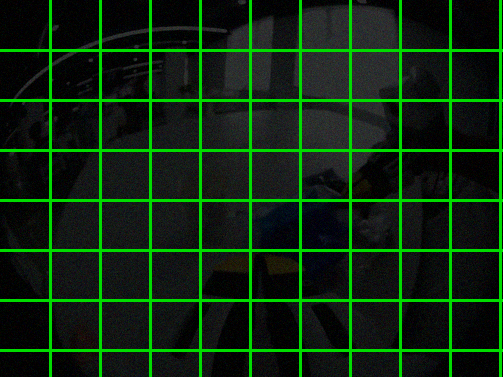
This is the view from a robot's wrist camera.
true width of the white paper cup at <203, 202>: 6 centimeters.
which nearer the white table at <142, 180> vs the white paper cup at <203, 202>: The white paper cup.
